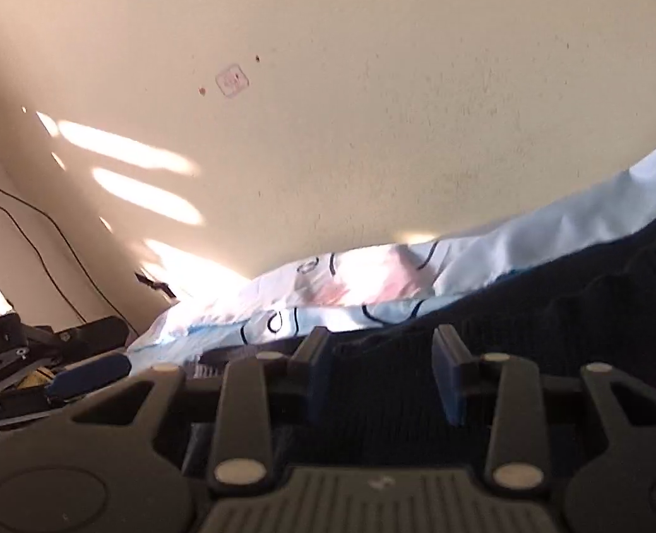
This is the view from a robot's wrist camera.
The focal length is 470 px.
- camera-to-point <237, 256> distance (mm): 457
- point <602, 175>-point <98, 110> closer to camera: point <602, 175>
- more distant: point <586, 194> or point <473, 247>: point <473, 247>
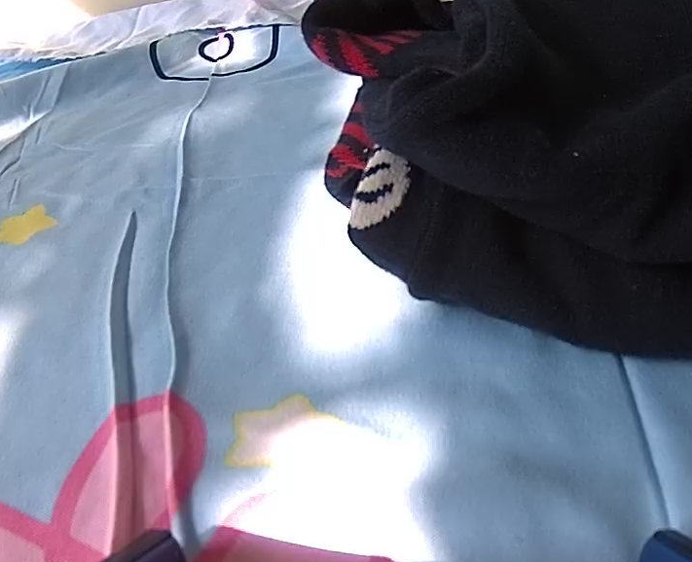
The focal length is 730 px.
- camera-to-point <572, 51> distance (mm): 173
- point <174, 102>-point <236, 520> closer to camera: point <236, 520>
- more distant: point <534, 37> or point <26, 307>: point <26, 307>
